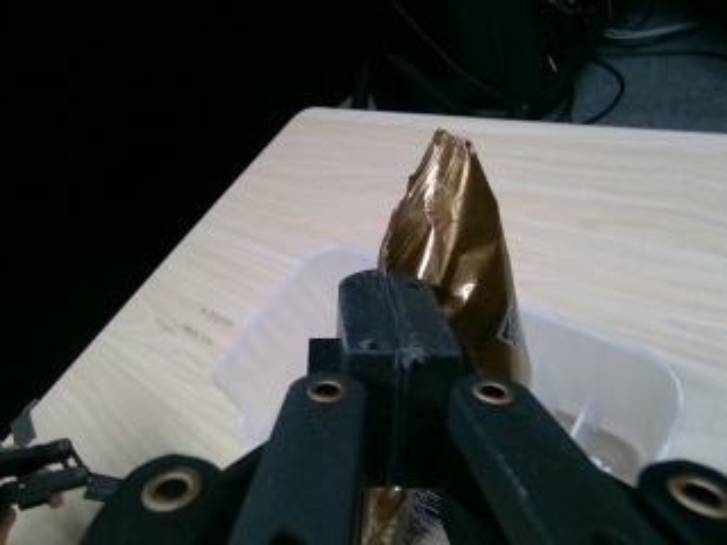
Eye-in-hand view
I'm trying to figure out if the spot at <244, 309> or the bag seen at <457, 257> is closer to the camera. Which?
bag seen at <457, 257>
In terms of distance from the camera, does the tray seen at <634, 380> exceed the spot at <80, 446>? Return a boolean.
False
is the spot at <85, 434> nearer to camera compared to the spot at <366, 80>
Return a boolean.
True
Tell me by how much the spot at <344, 203> is farther from the camera than the spot at <23, 487>. Report lengths in meters.
0.213
Is it more than 1.2 metres from the camera to the spot at <380, 216>? Return a boolean.
False
